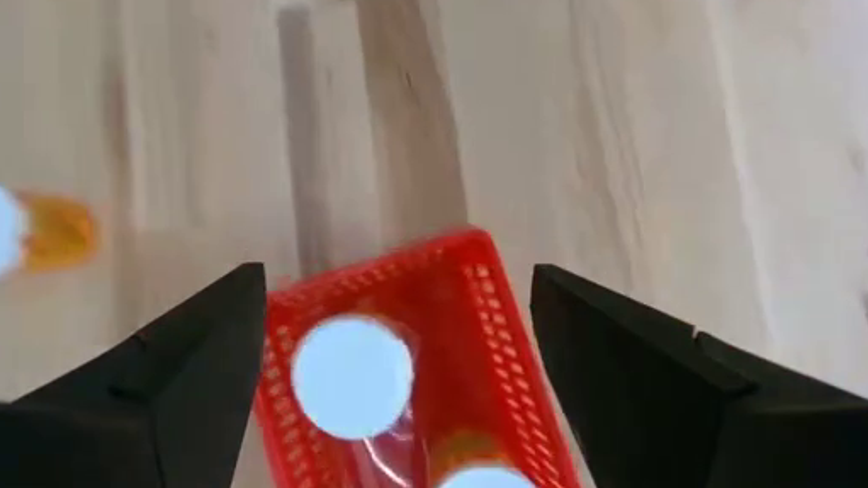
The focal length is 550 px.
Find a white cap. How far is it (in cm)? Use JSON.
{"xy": [354, 359], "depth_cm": 20.7}
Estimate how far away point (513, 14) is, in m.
0.289
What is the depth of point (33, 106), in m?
0.309
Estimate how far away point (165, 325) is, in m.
0.078
